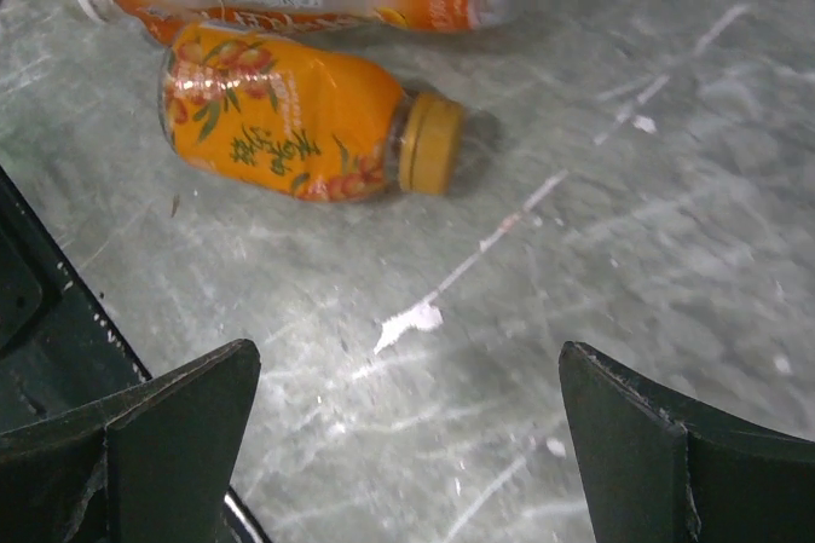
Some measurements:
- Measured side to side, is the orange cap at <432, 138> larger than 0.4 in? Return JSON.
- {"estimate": true}
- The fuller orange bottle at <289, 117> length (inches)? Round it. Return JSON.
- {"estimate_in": 5}
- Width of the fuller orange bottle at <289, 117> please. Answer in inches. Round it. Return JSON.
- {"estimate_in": 2}
